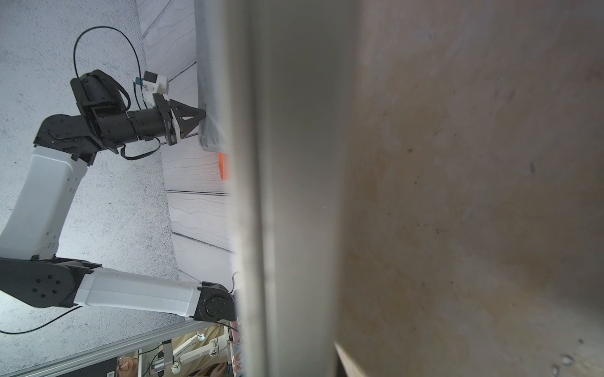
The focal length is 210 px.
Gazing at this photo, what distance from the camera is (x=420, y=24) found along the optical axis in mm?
126

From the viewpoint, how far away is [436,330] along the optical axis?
12.9 centimetres

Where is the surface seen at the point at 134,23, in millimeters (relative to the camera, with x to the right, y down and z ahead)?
(-437, -431, 565)

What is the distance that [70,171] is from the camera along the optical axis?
364 mm

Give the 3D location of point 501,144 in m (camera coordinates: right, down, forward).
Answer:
(0.091, -0.022, 0.095)

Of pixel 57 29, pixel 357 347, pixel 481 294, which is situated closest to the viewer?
pixel 481 294

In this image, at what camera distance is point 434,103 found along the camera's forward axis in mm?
117

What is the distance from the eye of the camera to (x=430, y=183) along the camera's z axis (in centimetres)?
12.3

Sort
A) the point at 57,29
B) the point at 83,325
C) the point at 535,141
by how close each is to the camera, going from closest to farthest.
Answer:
the point at 535,141, the point at 57,29, the point at 83,325

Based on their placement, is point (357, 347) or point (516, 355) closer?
point (516, 355)

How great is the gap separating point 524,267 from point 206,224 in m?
0.724

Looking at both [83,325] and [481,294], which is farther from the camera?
[83,325]

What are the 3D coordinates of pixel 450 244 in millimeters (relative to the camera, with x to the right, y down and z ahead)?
(84, 25, 117)

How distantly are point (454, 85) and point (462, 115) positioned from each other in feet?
0.053

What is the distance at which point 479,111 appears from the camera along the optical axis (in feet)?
0.328

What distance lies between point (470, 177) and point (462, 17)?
7.6cm

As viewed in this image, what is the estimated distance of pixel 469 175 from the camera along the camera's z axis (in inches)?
4.18

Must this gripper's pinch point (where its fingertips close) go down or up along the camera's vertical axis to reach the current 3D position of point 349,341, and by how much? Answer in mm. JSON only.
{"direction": "down", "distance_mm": 79}

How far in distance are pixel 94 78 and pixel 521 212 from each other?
0.584 meters

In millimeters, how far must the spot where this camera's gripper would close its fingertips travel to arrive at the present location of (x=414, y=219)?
91

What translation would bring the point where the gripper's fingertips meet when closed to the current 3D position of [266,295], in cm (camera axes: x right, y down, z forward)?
(-1.0, -2.4, -3.3)

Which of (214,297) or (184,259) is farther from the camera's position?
(184,259)

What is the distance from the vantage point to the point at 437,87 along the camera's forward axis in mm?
116

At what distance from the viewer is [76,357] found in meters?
0.601

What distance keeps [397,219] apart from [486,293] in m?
0.056

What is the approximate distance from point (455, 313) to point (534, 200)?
6.7 cm

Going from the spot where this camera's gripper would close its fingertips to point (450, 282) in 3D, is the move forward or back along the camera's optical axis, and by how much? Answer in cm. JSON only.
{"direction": "forward", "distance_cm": 2.4}
